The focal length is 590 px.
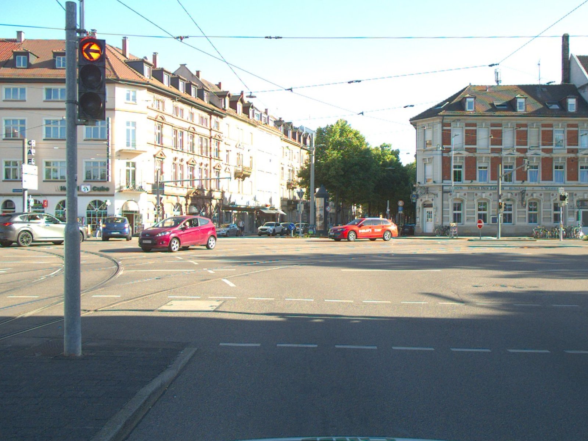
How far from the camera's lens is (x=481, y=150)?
5720cm

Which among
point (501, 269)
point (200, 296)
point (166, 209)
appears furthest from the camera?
point (166, 209)

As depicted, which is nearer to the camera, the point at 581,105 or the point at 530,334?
the point at 530,334

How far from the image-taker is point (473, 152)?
57.2 meters

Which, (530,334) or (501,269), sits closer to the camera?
(530,334)

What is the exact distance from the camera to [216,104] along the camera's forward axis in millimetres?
77051

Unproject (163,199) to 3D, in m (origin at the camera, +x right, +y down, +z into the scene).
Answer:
(-13.65, -2.16, 62.87)

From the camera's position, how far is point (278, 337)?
7.40 metres

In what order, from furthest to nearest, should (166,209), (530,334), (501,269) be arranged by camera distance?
(166,209) > (501,269) > (530,334)

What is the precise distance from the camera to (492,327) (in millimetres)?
8300

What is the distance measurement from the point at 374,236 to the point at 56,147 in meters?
34.9

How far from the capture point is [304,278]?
47.2 ft

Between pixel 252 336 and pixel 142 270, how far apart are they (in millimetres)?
9427

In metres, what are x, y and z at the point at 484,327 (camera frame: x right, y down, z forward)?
(2.70, 1.45, 8.33)

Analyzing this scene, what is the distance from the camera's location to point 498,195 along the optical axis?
172 feet

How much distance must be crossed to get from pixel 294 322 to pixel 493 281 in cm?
745

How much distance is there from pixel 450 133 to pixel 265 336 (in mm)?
53070

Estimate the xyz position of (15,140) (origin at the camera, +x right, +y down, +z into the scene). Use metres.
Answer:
(-26.69, -7.29, 58.02)

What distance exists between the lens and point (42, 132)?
58.0 metres

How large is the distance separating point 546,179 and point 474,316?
174 feet

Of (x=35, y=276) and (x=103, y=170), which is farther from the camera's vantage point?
(x=103, y=170)

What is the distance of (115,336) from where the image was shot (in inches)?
286

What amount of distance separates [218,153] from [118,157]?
64.4ft
